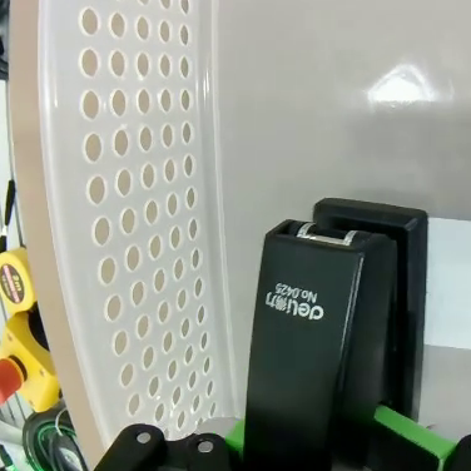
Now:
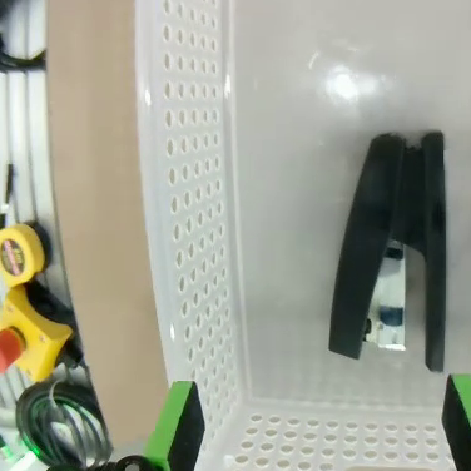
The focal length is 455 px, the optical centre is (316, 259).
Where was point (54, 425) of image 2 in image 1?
[62, 450]
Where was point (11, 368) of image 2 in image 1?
[20, 389]
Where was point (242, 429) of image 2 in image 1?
out of view
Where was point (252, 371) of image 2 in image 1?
hidden
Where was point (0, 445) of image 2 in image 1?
[7, 463]
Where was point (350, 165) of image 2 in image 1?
hidden
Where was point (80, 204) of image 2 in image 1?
[49, 255]
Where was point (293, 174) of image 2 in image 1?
hidden
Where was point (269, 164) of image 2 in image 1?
[264, 228]
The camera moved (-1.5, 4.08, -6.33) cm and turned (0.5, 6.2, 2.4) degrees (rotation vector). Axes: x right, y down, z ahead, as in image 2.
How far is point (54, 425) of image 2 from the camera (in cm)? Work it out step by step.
Same point in image 1: (62, 450)
Lens distortion: too large to triangulate
Depth ≈ 48.4 cm
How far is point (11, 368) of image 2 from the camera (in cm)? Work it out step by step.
Same point in image 1: (20, 389)
Lens distortion: too large to triangulate
Depth ≈ 48.8 cm
